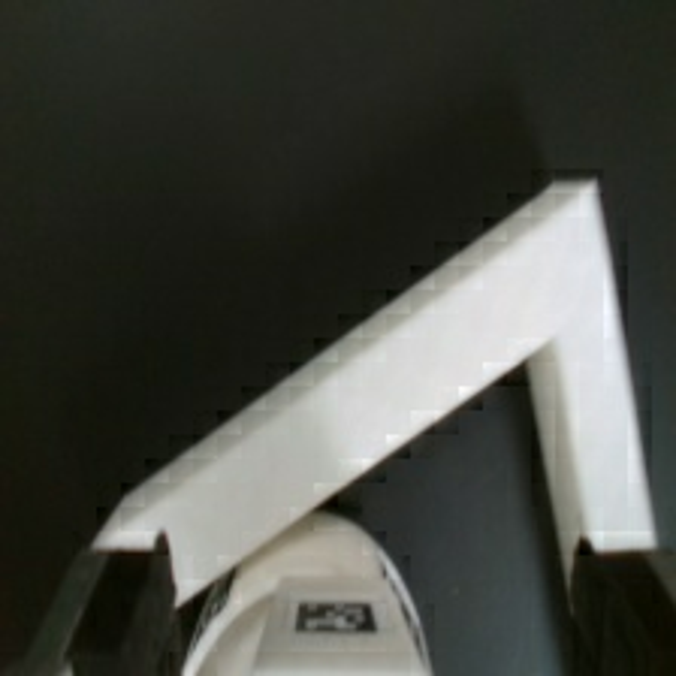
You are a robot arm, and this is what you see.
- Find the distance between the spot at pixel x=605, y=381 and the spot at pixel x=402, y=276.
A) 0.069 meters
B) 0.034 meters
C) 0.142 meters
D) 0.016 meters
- A) 0.069 meters
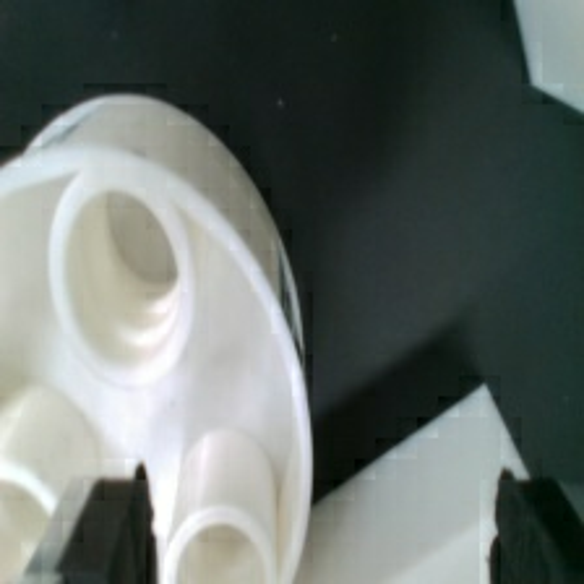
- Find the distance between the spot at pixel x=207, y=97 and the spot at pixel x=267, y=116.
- 0.017 meters.
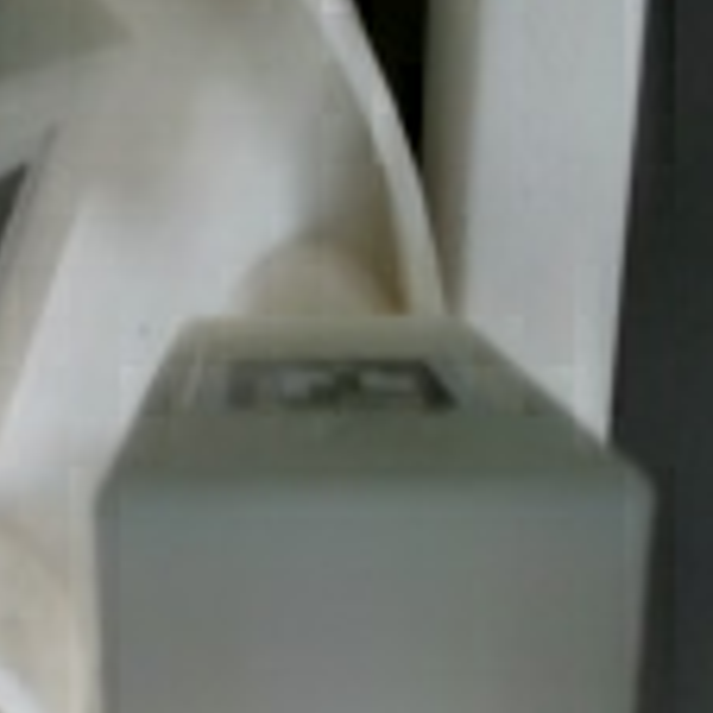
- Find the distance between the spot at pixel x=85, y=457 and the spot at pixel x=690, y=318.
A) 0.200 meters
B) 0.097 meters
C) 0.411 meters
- B) 0.097 meters
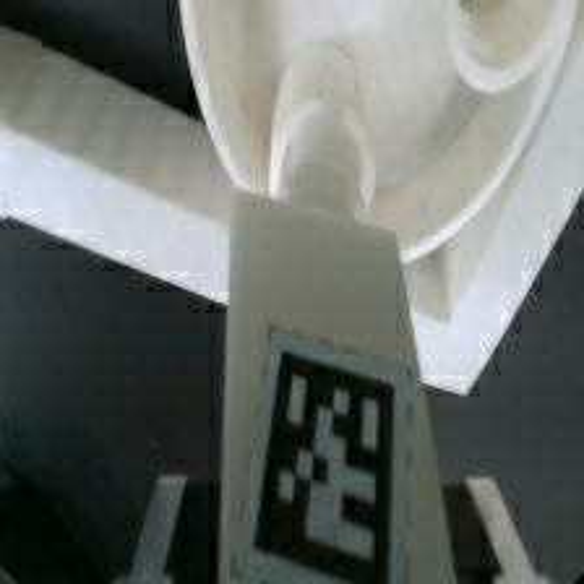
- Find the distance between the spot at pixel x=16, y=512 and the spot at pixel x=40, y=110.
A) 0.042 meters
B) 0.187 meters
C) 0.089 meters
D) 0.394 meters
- B) 0.187 meters
